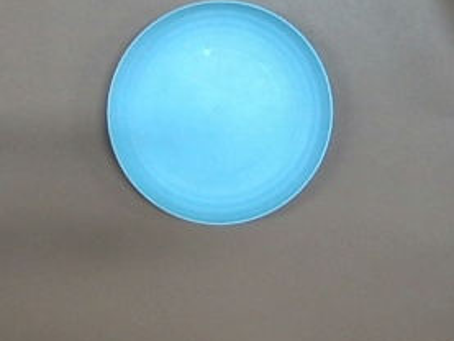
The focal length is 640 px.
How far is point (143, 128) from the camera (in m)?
0.584
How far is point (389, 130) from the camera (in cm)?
58.6
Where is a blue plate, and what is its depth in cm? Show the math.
Pixel: (222, 100)
Edge pixels: (108, 112), (331, 112)
Size in pixels = 331 - 108 = 223 px
Actual size ~ 20.2 cm
Distance = focal length * actual size / size in pixels = 640 * 20.2 / 223 = 58.0 cm
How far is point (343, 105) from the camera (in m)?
0.583
